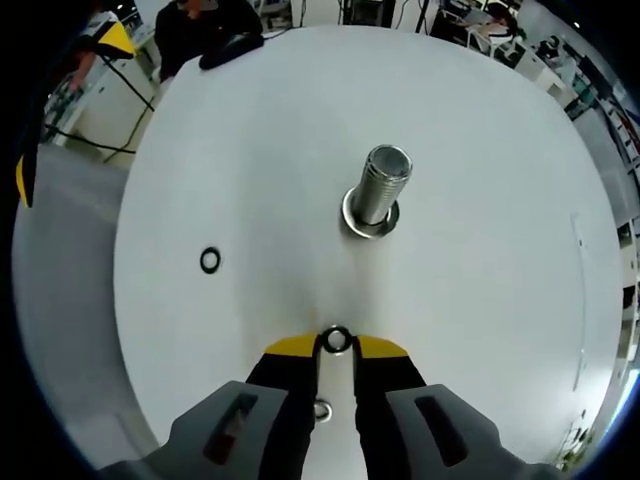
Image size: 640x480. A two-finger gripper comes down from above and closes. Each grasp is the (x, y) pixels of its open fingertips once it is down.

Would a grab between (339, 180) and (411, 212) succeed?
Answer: Yes

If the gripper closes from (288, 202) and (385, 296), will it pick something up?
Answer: No

